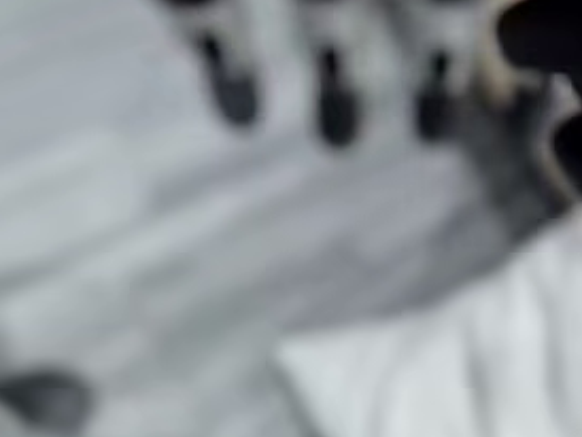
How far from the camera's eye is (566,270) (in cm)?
46.0

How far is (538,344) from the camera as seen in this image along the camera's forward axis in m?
0.455

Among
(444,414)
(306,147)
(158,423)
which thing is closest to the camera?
(444,414)

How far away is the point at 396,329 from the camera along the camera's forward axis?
1.820 ft

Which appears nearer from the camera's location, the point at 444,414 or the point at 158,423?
the point at 444,414

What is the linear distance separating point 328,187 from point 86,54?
0.837ft

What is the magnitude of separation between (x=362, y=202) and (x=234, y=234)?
13.0 cm

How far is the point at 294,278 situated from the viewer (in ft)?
2.111

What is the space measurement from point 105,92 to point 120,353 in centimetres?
24.5

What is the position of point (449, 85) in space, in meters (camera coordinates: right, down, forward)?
(0.041, -0.035, 0.171)

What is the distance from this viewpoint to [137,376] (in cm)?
60.1

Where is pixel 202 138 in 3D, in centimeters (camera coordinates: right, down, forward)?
(-8.1, -7.6, 67.4)

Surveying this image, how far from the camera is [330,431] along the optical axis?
0.552 meters

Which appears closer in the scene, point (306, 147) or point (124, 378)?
point (124, 378)

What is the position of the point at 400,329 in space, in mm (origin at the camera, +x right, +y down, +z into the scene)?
(92, 95, 552)

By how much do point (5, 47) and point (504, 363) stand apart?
1.722ft

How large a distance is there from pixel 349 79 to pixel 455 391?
15.13 inches

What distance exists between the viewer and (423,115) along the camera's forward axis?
190 millimetres

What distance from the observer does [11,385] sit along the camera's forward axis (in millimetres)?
589

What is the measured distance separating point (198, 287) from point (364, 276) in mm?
155

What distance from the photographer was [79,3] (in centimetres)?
69.6

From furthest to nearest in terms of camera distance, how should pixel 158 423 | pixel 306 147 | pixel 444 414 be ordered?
pixel 306 147 → pixel 158 423 → pixel 444 414

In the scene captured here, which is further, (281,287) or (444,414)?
(281,287)
